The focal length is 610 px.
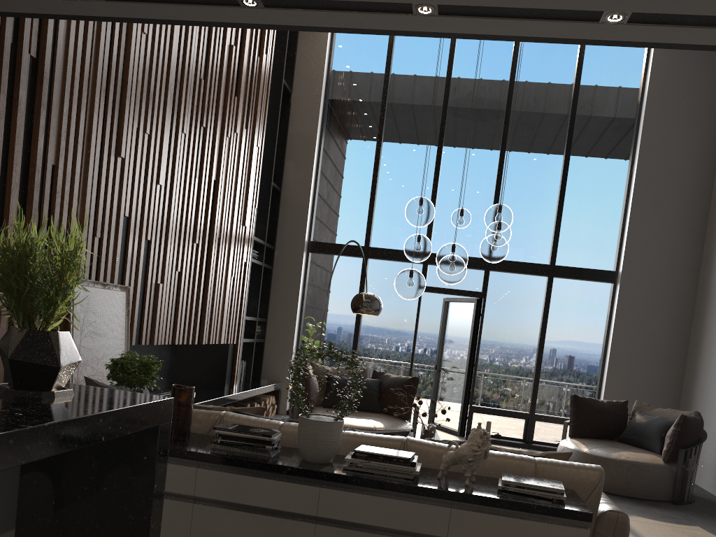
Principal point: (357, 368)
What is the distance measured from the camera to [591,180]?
8290 mm

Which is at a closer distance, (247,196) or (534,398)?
(247,196)

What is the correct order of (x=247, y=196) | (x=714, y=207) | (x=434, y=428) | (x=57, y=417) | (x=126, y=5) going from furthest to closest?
(x=714, y=207)
(x=247, y=196)
(x=434, y=428)
(x=126, y=5)
(x=57, y=417)

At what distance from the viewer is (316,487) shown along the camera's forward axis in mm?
2701

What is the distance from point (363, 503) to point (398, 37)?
7.92 meters

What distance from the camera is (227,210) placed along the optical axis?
6.36 m

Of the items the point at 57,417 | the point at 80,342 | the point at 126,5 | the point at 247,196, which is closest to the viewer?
the point at 57,417

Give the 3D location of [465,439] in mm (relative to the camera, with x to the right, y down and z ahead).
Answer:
(1490, 990, 8494)

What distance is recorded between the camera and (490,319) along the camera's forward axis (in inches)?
337

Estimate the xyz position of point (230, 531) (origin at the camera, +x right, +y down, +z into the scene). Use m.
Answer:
(-0.58, 0.74, 2.77)

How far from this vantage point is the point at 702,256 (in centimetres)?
787

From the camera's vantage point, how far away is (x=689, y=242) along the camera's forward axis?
7.89 meters

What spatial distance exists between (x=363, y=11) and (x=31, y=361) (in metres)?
2.18

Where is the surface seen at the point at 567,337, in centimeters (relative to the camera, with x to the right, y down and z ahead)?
(288, -42, 842)

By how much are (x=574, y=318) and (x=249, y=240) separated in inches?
177

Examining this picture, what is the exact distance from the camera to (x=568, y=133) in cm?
821

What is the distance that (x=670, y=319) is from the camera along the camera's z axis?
797 centimetres

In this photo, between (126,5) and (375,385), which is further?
(375,385)

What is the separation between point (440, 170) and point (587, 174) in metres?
1.98

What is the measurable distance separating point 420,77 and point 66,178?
6.21m

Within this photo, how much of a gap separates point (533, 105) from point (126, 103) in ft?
19.6

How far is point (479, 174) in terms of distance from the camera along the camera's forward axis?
27.9 feet

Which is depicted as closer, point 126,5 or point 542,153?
point 126,5
